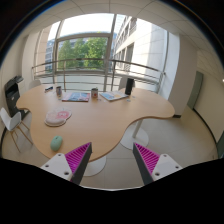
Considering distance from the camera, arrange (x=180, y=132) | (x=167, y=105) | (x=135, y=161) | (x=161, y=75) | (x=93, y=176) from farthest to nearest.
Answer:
(x=161, y=75)
(x=180, y=132)
(x=135, y=161)
(x=167, y=105)
(x=93, y=176)

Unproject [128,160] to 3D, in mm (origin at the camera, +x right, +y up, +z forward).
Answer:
(232, -695, 1094)

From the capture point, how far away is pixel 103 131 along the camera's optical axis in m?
0.530

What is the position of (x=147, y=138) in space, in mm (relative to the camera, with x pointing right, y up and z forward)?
(650, -493, 1469)

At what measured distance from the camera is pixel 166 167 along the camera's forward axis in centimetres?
6.6

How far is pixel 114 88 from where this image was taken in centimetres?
225.2

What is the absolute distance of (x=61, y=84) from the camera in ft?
7.038

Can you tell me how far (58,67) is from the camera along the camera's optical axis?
1.892 meters

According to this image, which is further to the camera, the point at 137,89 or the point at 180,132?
the point at 180,132

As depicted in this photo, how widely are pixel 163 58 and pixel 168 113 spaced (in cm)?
201.1

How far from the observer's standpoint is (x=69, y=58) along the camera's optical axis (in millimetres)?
1762

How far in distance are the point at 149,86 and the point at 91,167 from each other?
248.1 cm

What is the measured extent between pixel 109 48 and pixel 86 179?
2510 mm

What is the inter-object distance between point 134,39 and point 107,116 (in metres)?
2.561

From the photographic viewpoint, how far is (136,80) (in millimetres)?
2268

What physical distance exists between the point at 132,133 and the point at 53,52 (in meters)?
2.849

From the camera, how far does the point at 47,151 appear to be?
13.02 inches

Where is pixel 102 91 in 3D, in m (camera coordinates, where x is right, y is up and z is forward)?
(-0.262, 0.547, 2.320)

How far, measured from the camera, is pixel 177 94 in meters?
1.796

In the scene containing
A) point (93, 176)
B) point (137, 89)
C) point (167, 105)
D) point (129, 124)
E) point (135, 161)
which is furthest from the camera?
point (137, 89)

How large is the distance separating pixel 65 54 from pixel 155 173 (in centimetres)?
259.8

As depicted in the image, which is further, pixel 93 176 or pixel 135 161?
pixel 135 161

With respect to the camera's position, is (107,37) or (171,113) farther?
(107,37)
